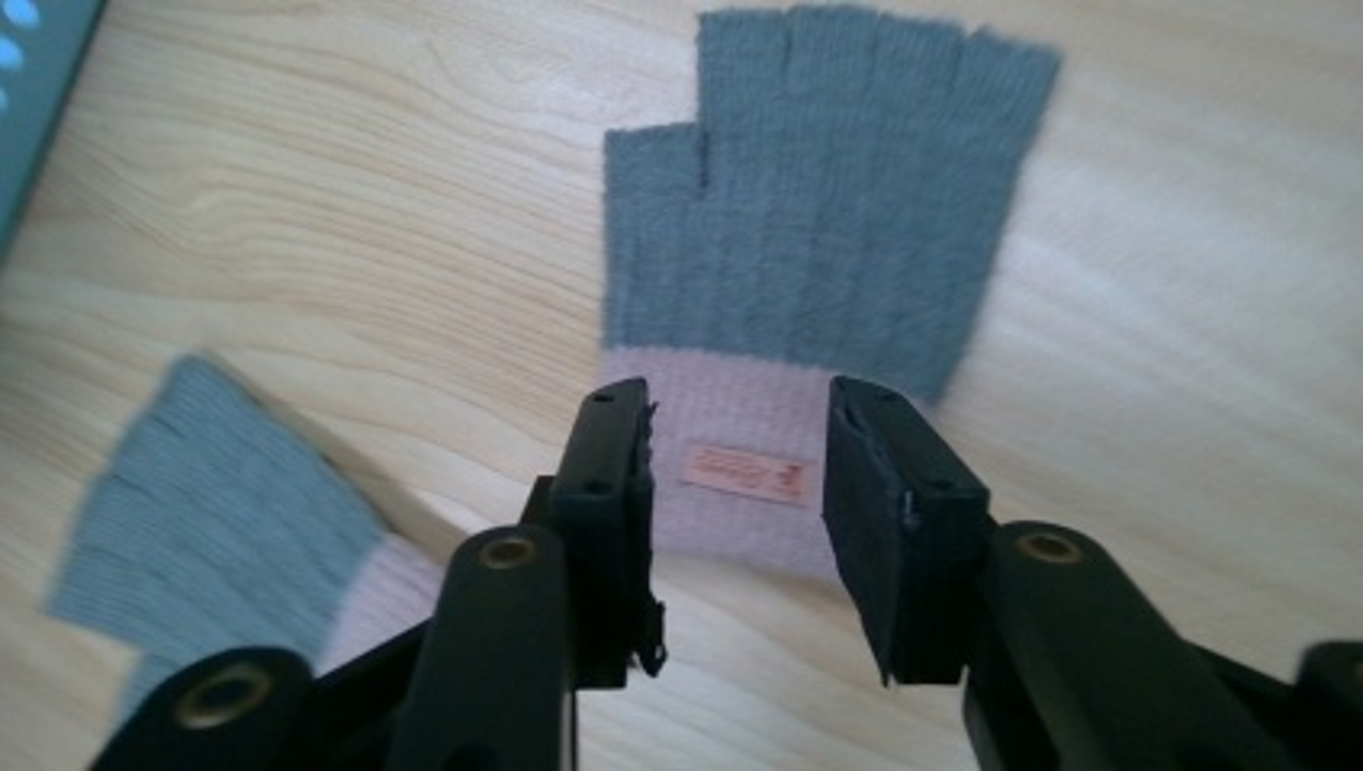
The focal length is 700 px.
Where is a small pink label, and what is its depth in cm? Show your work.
Pixel: (724, 470)
Opposite edges: (687, 462), (807, 485)
Span in the image = √((807 − 687)² + (485 − 462)²) = 122 px
True span ≈ 3.0 cm
Depth = focal length × true span / span in the image = 700 × 3.0 / 122 = 17.2 cm
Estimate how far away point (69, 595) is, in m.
0.22
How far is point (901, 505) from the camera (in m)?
0.07
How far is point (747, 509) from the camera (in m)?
0.17
